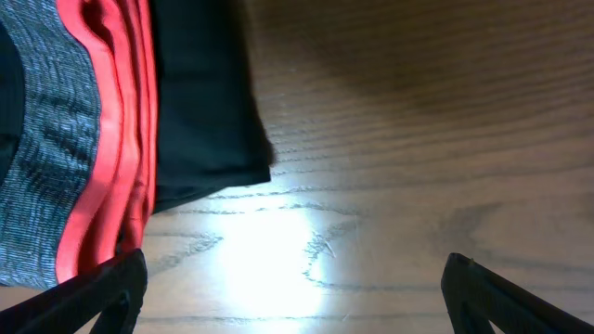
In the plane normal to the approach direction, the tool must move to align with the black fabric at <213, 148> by 4.5 cm to the left and 1.1 cm up.
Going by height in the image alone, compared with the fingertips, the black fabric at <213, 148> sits higher.
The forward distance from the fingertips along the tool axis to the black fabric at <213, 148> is 8.3 cm.
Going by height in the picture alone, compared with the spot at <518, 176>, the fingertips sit lower.
